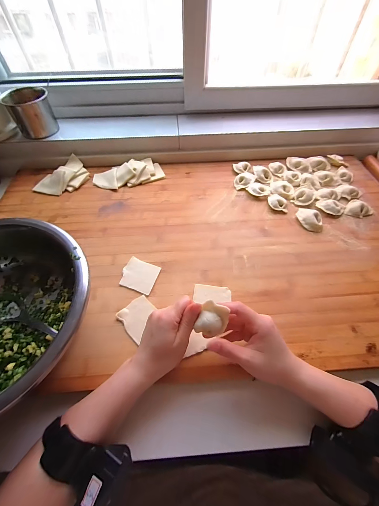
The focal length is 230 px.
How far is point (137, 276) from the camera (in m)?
0.397
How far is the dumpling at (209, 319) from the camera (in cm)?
29.3
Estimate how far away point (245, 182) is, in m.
0.519
